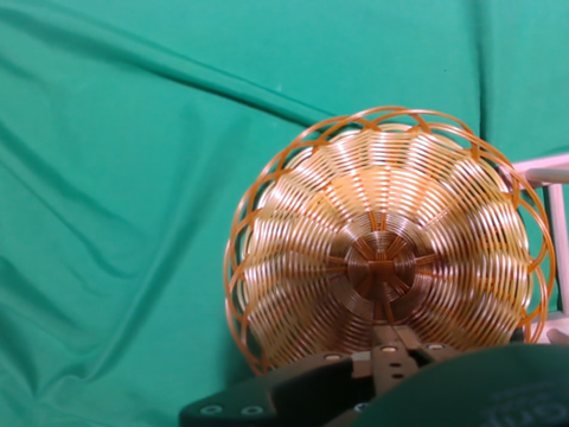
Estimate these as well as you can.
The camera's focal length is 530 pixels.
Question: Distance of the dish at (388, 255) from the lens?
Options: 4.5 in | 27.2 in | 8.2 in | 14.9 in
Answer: 14.9 in

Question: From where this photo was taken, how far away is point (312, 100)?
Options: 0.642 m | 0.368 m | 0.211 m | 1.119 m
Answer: 0.368 m

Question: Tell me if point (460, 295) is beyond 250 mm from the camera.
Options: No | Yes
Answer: Yes

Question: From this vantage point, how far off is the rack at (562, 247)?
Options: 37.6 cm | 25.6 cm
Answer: 37.6 cm

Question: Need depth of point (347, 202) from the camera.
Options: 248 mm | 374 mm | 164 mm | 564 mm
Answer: 374 mm

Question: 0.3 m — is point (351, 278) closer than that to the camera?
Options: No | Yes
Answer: No

